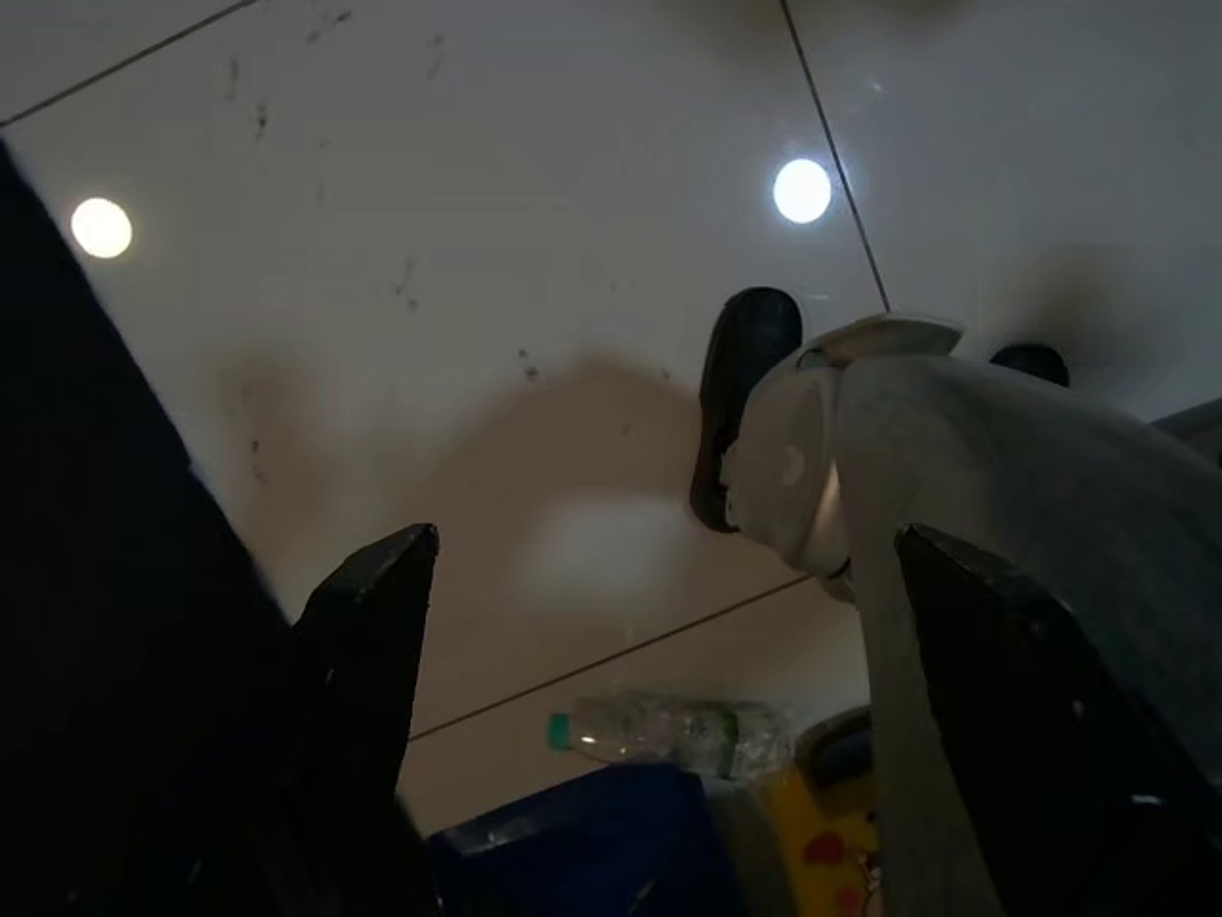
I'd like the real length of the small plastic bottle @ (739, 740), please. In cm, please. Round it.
About 19 cm
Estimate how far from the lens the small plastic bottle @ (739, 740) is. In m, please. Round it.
About 0.57 m
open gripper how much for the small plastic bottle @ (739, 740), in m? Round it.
About 0.05 m
